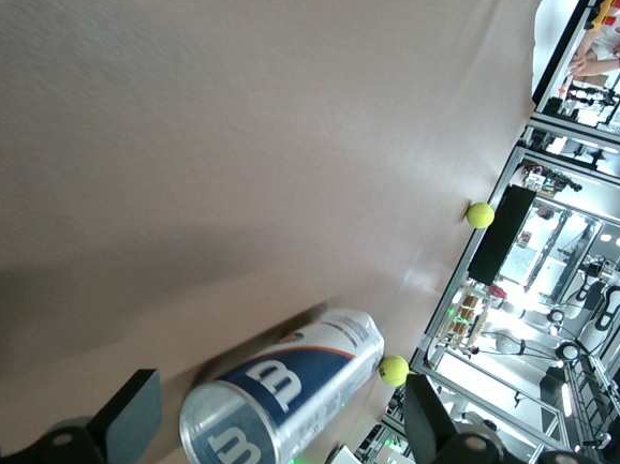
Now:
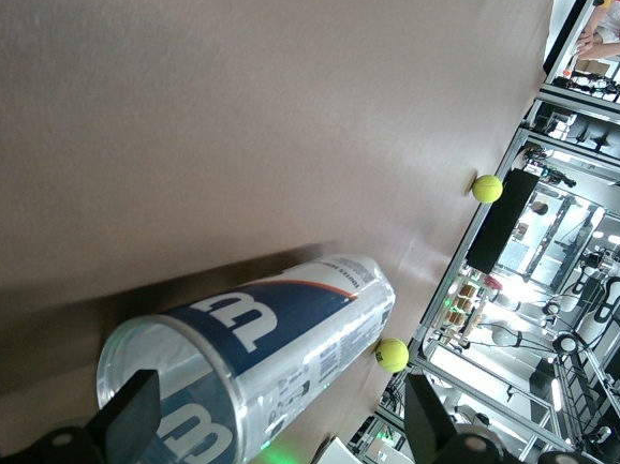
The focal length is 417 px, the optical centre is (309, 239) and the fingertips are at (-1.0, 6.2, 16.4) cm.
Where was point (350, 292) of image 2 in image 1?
[350, 352]
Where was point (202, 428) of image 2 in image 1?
[240, 445]
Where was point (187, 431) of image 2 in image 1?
[231, 447]
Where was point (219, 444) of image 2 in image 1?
[252, 458]
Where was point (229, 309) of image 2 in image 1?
[271, 377]
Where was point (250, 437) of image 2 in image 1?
[282, 458]
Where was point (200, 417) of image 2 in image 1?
[239, 437]
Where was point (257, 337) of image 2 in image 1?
[290, 400]
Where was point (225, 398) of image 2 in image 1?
[267, 431]
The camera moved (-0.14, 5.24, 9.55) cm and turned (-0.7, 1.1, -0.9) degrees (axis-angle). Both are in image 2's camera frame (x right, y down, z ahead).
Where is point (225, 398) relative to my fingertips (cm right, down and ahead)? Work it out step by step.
In image 1: (267, 431)
Lens distortion: small
Corrected for the turn = (267, 431) rotated by (0.7, -1.1, 0.9) degrees = (256, 425)
Disparity in x = 256 - 225 = 31 px
Pixels from centre = 256 - 309 = -53 px
Depth = (focal length * move right - pixels from centre * move ahead) / disparity = (417 * (-0.14) - (-53) * 9.55) / 31 = (-58.38 - (-506.15)) / 31 = 447.77 / 31 = 14.4 cm
Right of the camera = (x - centre x) * depth / focal length = (225 - 309) * 14.4 / 417 = -2.9 cm
Down from the camera = (y - centre y) * depth / focal length = (398 - 239) * 14.4 / 417 = 5.5 cm
Offset = (right, down, depth) - fingertips = (-2.9, 5.5, 14.4) - (-1.0, 6.2, 16.4) = (-1.9, -0.7, -2.0) cm
Would the fingertips close on that exact spot? yes
